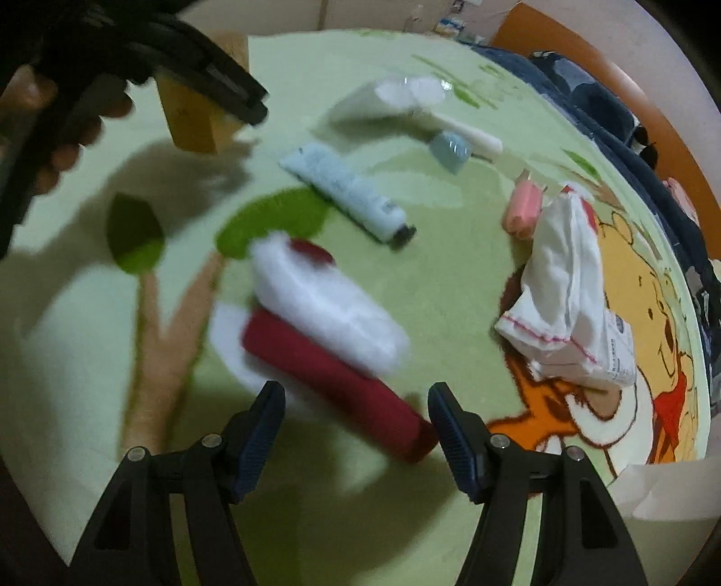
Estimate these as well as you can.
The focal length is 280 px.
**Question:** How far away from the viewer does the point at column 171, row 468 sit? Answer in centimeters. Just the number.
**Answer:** 6.2

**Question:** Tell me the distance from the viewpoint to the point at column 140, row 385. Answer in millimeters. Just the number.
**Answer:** 109

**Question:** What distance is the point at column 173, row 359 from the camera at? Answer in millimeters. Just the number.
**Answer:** 120

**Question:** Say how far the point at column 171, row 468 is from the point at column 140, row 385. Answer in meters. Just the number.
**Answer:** 0.073

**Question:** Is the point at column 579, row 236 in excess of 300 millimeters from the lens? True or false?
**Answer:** False.

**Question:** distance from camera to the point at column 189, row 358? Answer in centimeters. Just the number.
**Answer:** 12.3

